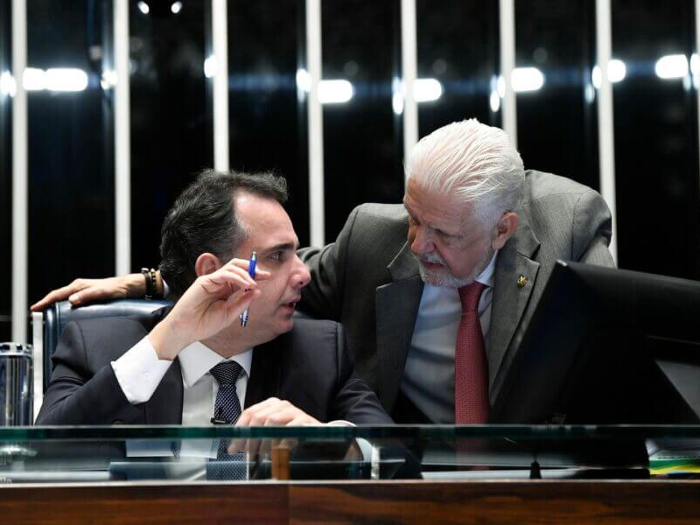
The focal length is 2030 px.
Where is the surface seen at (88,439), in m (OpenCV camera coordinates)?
(-0.27, 0.18, 2.12)

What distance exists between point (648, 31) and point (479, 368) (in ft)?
16.9

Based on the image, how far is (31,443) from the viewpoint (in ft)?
7.05

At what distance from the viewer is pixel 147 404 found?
405 cm

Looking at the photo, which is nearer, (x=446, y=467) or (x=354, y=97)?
(x=446, y=467)

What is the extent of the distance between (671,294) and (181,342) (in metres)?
1.35

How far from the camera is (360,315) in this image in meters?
5.07

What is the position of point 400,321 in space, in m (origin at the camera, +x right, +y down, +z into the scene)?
(0.12, 0.14, 4.84)

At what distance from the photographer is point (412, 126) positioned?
371 inches

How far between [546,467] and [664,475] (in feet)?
0.46

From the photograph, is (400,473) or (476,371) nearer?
(400,473)

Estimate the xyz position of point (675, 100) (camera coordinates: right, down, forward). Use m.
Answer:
(1.51, -0.75, 9.44)

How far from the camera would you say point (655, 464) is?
96.2 inches

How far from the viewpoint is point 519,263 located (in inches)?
193

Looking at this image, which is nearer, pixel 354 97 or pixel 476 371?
pixel 476 371

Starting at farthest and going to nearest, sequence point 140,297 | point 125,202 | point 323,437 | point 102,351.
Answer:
1. point 125,202
2. point 140,297
3. point 102,351
4. point 323,437

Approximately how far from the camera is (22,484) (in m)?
2.18

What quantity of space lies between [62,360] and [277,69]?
17.5 ft

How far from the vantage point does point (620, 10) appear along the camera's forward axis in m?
9.51

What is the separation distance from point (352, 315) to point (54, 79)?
4.45 metres

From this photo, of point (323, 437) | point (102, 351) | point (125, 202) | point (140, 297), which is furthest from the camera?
point (125, 202)

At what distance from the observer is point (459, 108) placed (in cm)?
947

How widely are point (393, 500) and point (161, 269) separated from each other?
8.66ft
